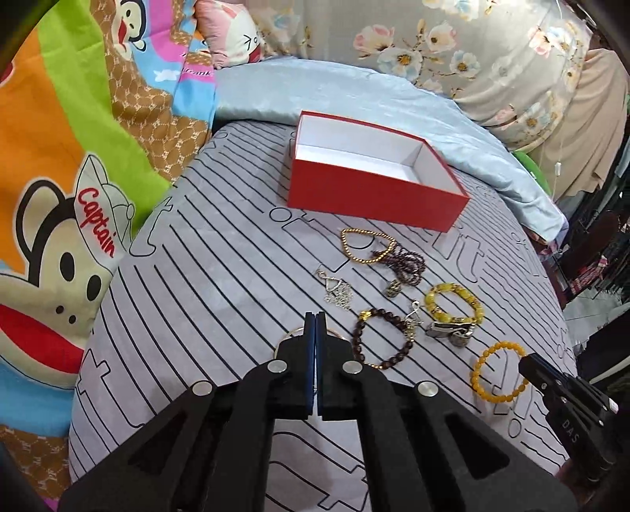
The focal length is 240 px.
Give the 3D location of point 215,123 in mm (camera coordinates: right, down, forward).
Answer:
(-203, -271, 413)

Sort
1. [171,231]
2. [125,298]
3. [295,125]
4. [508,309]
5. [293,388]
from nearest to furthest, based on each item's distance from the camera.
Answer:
[293,388] → [125,298] → [171,231] → [508,309] → [295,125]

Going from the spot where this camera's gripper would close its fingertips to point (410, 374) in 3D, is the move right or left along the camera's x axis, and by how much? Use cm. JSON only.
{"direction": "right", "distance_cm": 8.4}

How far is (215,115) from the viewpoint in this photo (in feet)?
1.305

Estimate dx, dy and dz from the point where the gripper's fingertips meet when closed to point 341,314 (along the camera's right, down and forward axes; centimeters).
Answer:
(2.4, 1.7, 8.1)

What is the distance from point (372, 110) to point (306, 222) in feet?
1.432

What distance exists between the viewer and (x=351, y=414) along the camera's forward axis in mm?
64

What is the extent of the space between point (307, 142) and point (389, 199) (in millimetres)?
205

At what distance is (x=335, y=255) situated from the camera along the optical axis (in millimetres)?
250

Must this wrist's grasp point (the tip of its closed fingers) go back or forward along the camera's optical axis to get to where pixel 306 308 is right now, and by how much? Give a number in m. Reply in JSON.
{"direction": "forward", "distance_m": 0.078}

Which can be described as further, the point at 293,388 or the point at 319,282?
the point at 319,282

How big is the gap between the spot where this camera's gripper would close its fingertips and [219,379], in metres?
0.096

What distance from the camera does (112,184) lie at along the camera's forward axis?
0.598ft

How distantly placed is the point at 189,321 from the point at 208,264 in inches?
2.33

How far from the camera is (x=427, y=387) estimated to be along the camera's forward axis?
63mm

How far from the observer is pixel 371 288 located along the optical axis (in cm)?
23.3

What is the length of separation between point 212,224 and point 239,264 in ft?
0.202

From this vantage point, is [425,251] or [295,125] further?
[295,125]

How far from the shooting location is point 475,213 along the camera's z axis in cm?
36.9

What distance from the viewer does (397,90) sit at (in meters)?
0.823

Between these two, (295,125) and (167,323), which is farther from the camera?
(295,125)

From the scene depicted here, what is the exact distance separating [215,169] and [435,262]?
318mm

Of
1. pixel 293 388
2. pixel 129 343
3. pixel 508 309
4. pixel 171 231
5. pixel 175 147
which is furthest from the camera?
pixel 175 147

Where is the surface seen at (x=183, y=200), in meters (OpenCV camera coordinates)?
(-0.159, -0.067, 0.257)

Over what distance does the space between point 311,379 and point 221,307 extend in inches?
5.58

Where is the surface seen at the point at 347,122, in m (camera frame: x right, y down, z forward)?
(0.054, -0.224, 0.360)

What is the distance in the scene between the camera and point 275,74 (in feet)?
2.033
